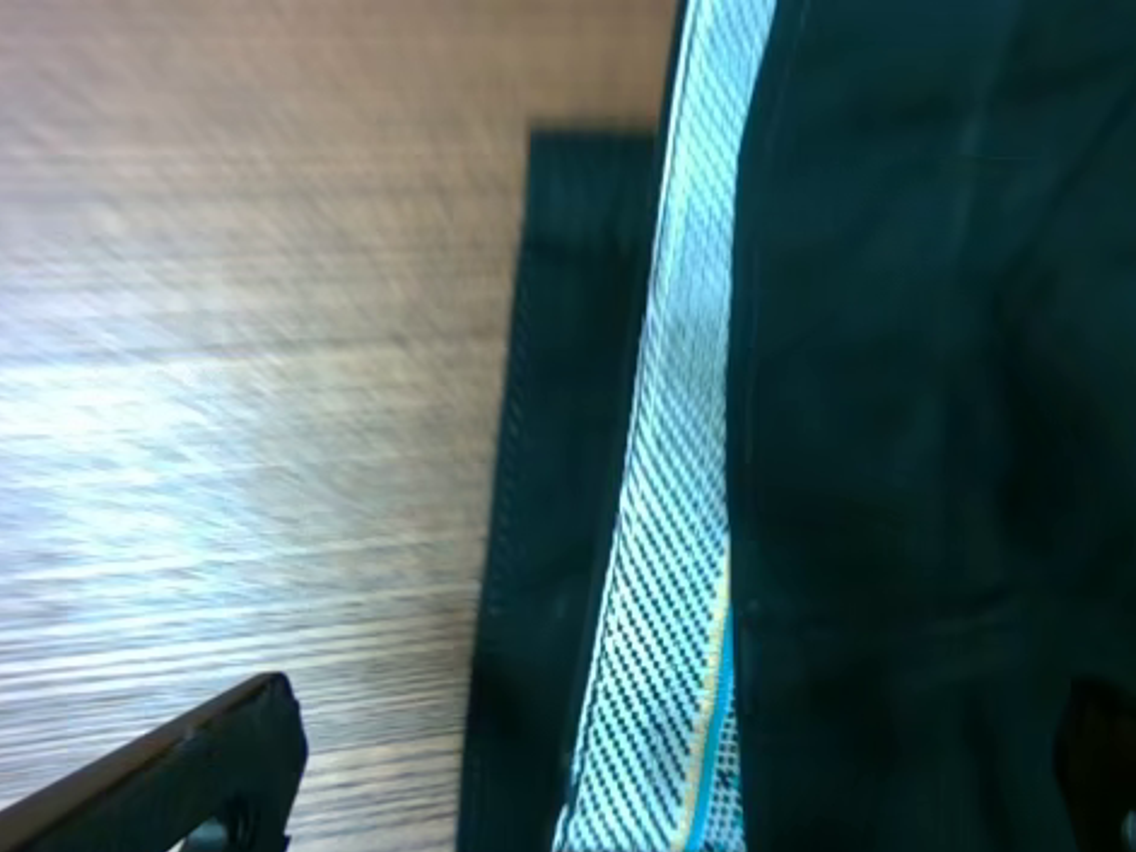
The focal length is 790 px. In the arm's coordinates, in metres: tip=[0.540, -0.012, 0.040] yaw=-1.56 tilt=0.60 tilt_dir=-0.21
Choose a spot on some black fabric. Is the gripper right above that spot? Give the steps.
Black fabric: at (584, 252)
Where the gripper would land: (642, 653)
Gap right in the image ≈ -0.012 m
Gap up in the image ≈ 0.076 m
Image right, in the arm's axes = (cos(yaw), sin(yaw)) = (cos(-1.56), sin(-1.56)) = (0.011, -1.000)
Image up, in the arm's axes = (-sin(yaw), cos(yaw)) = (1.000, 0.011)
Move = gap right × image right + gap up × image up = -0.012 × (0.011, -1.000) + 0.076 × (1.000, 0.011) = (0.076, 0.013) m
New position = tip + move = (0.540, -0.012) + (0.076, 0.013) = (0.616, 0.001) m
Distance to move = √(0.076² + 0.013²) = 0.077 m
Lined up (within 0.02 m)? 0.077 ≥ 0.02, so no
